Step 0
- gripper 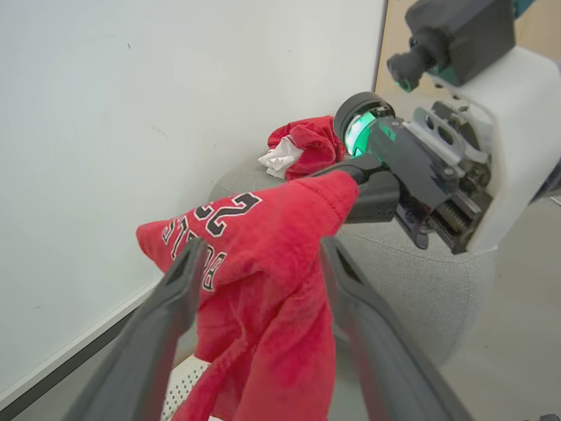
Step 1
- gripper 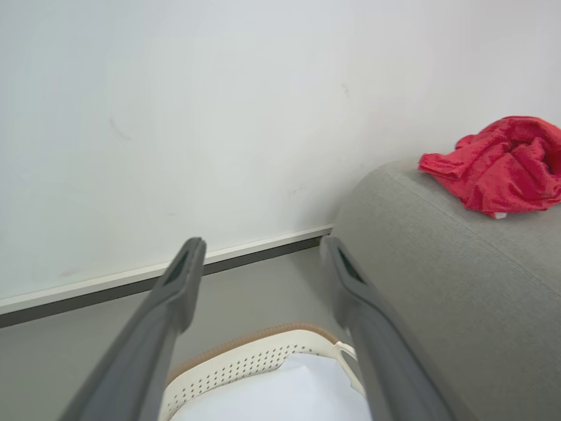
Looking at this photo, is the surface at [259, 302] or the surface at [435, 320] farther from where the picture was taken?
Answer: surface at [259, 302]
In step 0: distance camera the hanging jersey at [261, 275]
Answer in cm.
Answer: 13.0
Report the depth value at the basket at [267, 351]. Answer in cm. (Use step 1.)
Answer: 43.7
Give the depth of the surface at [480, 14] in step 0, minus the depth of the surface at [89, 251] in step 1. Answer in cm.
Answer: -38.5
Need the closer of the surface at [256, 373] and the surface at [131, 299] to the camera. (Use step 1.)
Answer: surface at [256, 373]
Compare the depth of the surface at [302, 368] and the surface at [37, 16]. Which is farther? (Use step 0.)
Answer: surface at [37, 16]
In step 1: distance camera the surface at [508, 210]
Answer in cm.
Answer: 43.4
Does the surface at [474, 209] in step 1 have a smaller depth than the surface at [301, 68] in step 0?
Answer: yes
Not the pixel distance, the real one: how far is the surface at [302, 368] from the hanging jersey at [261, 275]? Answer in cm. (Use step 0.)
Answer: 4.6
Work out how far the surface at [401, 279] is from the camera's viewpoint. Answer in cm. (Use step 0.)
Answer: 44.7
